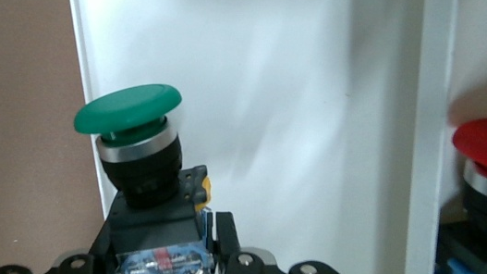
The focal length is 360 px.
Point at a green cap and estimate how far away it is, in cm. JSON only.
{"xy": [127, 117], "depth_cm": 12.7}
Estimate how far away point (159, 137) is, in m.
0.13
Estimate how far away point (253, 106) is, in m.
0.24
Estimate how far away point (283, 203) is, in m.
0.26
